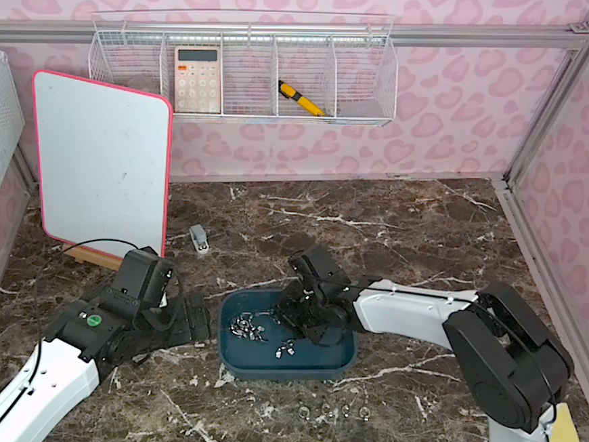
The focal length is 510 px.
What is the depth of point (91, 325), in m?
0.543
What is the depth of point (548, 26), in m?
0.977
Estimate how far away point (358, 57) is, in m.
1.032
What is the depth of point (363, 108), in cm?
100.3
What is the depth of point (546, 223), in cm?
116.1
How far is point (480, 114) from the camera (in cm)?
114.1
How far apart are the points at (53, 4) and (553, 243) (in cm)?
116.0
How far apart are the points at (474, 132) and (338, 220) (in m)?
0.383
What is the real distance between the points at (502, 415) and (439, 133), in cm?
78.9
